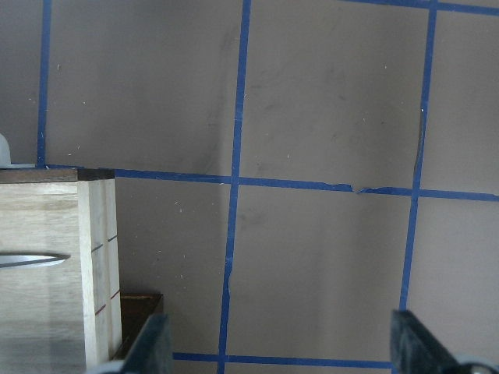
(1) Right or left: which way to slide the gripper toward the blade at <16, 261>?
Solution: Left, no doubt.
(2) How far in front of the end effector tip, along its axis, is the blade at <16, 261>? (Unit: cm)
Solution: 18 centimeters more.
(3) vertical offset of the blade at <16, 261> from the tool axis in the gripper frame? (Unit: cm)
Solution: It's 3 centimeters down in the gripper's frame.
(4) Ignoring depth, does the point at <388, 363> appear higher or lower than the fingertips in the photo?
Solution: The point at <388, 363> is lower in the photo.
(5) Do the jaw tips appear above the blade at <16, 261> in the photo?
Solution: No.
